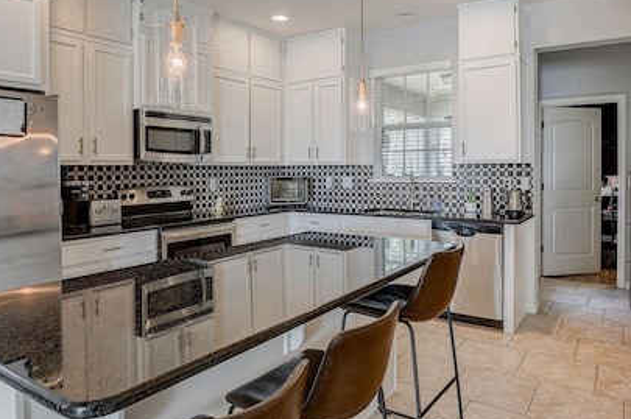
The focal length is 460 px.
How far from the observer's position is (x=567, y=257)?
5.48 metres

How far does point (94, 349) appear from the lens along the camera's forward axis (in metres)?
1.11

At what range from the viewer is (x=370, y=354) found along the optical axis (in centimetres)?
136

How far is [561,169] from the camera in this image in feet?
17.7

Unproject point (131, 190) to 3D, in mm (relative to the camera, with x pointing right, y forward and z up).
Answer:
(-1469, 3828, 163)

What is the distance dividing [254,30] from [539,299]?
12.9 feet

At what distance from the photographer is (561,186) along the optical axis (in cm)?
542

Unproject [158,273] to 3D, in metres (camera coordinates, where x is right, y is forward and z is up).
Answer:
(-0.59, 1.81, -0.23)

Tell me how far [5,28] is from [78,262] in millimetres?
1433

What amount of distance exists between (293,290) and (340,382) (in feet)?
1.19

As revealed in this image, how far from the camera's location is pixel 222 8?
4.05 metres

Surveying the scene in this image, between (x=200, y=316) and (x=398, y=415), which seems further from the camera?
(x=398, y=415)

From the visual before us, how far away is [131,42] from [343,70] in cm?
198

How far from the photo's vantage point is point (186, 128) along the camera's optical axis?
3927 millimetres

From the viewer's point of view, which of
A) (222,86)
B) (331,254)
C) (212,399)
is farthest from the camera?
(222,86)

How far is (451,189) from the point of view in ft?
14.7

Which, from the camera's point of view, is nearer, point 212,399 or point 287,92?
point 212,399

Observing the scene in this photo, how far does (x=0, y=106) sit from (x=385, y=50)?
136 inches

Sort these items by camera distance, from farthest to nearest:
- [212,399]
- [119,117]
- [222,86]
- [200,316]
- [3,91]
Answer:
[222,86]
[119,117]
[3,91]
[212,399]
[200,316]

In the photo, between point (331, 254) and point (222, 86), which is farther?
point (222, 86)

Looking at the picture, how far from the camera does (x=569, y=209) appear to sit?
543 cm

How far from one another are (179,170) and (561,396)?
3.49m

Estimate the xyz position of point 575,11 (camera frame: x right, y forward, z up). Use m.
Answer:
(2.20, 3.66, 1.67)
